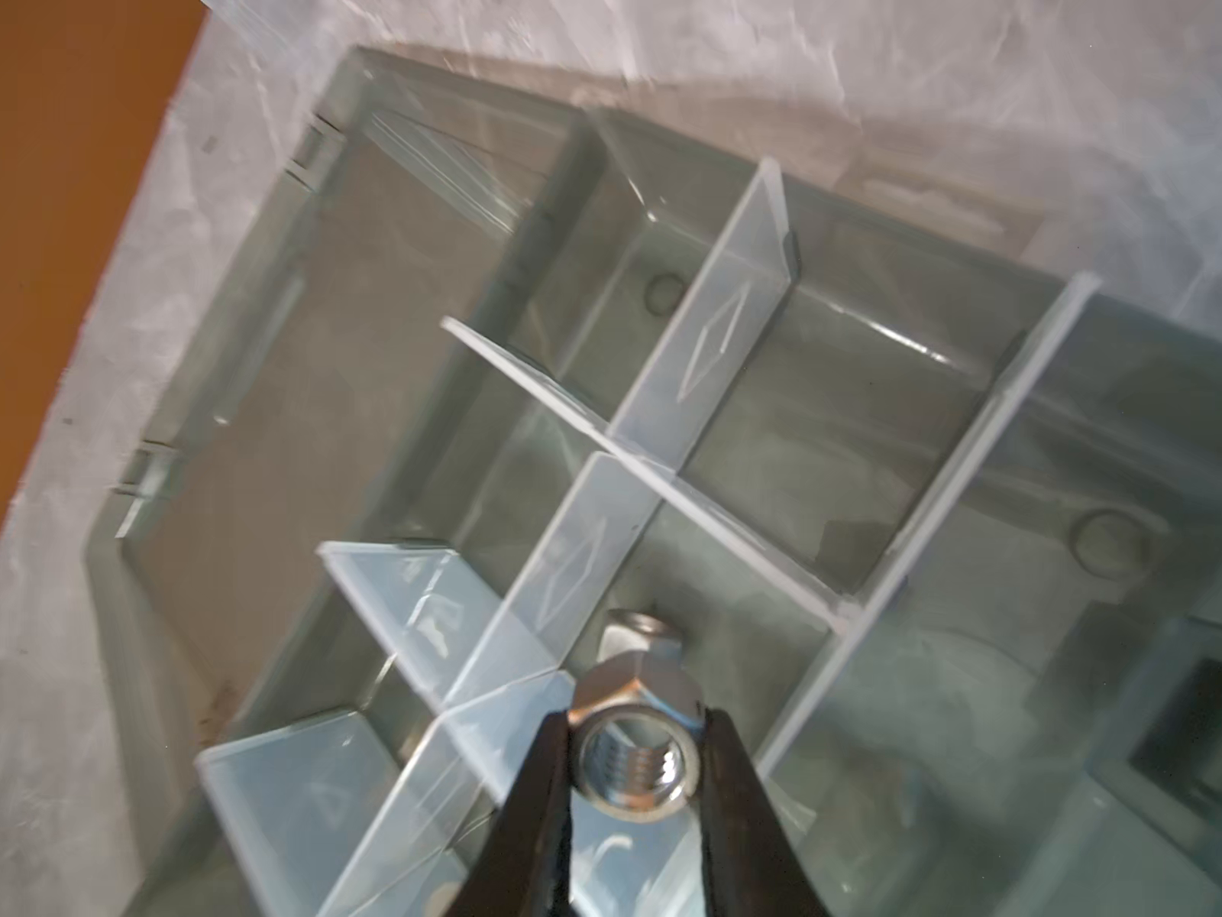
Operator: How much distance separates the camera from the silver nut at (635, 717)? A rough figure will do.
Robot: Approximately 9 centimetres
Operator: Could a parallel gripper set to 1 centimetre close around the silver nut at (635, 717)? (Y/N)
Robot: N
